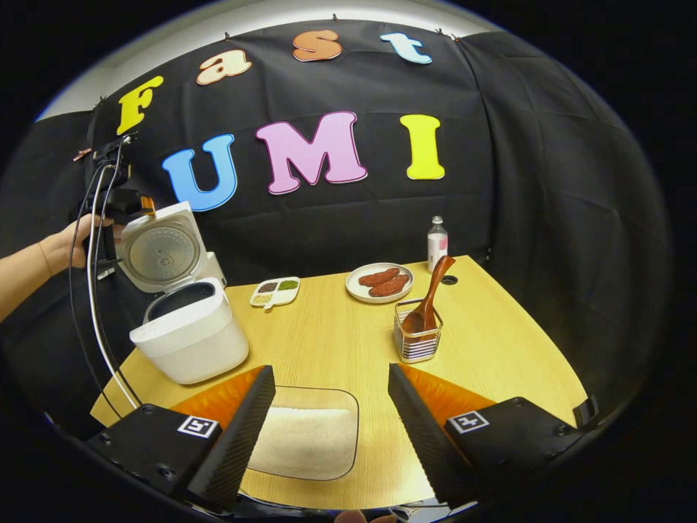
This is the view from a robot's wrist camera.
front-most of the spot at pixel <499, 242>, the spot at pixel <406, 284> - The spot at pixel <406, 284>
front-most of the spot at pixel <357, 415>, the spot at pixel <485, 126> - The spot at pixel <357, 415>
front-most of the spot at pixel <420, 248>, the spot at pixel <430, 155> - The spot at pixel <430, 155>
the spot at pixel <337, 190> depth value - 31.0 in
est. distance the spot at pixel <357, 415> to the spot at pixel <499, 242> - 39.4 in
